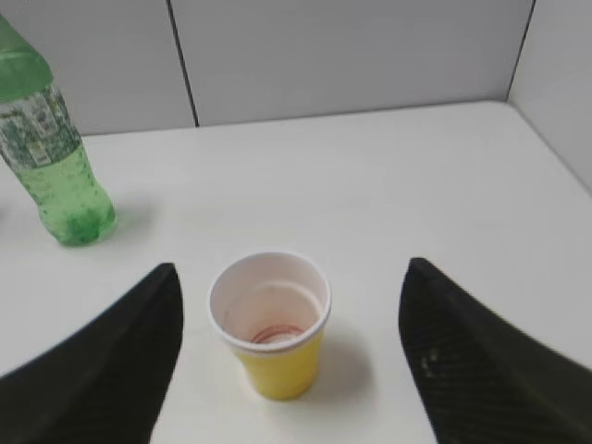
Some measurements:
- Please report the distance between the lens and the spot at pixel <577, 240>. (Unit: inches)
- 14.9 inches
- Judging from the image, how far is the cup near <273, 326> from the spot at pixel <482, 147> in inches?
- 12.2 inches
- dist the spot at pixel <577, 240> to the spot at pixel <336, 242> in inches?
- 7.8 inches
- Camera-to-spot at pixel <482, 147> range in inches?
- 19.1 inches
- In terms of depth, which comes first from the camera: the spot at pixel <351, 214> or the cup near <273, 326>?
- the cup near <273, 326>
